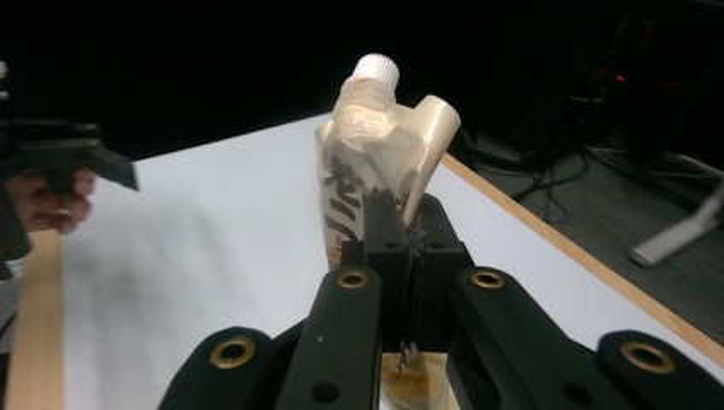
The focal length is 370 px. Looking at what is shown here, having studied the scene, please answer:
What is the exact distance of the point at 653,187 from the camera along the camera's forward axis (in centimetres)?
157.9

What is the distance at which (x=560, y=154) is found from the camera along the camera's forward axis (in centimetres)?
169.4

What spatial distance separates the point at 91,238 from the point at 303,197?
0.255m

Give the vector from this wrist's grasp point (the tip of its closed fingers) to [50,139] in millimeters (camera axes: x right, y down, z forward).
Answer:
(-242, -56, 164)

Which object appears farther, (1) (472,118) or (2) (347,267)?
(1) (472,118)

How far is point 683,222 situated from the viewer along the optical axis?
1377 millimetres

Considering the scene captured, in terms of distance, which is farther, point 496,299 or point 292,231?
point 292,231

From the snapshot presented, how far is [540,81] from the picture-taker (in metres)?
1.405

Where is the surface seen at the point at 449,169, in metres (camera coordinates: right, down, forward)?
(0.134, -0.052, 0.562)

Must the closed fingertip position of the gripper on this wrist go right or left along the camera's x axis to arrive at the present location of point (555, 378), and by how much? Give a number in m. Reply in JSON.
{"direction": "right", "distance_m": 0.017}

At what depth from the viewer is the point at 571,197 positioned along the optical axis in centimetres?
151.2

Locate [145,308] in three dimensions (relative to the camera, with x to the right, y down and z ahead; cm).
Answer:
(-21.4, 10.3, 36.7)

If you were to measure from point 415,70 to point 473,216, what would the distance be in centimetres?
111.7

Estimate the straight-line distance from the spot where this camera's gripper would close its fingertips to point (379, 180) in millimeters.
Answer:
15

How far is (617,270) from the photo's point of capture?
4.033 feet

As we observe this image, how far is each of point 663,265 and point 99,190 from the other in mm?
1587

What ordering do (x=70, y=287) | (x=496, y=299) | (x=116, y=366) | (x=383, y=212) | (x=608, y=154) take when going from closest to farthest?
(x=496, y=299)
(x=383, y=212)
(x=116, y=366)
(x=70, y=287)
(x=608, y=154)

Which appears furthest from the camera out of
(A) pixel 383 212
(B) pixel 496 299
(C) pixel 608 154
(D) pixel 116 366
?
(C) pixel 608 154

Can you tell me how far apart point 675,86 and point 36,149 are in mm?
2059

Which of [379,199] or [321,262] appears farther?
[321,262]

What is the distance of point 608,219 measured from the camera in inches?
55.78

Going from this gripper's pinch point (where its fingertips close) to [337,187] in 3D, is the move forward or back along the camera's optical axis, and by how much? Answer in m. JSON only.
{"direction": "forward", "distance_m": 0.020}

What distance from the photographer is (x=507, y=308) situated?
64 mm

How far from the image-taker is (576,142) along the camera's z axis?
1.723 m

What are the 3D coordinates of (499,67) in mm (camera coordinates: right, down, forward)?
(549, -545, 1470)

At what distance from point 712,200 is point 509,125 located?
75.4cm

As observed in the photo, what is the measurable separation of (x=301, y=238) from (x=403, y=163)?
353mm
